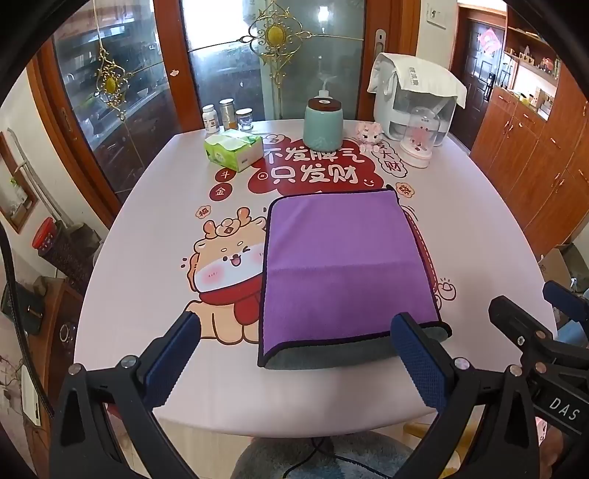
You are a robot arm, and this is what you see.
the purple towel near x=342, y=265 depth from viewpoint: 37.6 centimeters
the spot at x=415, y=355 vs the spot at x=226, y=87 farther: The spot at x=226, y=87
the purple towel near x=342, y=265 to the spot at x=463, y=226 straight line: 34.0 centimeters
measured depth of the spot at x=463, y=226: 42.8 centimeters
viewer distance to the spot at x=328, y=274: 36.8 centimeters
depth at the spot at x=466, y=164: 59.2 centimeters
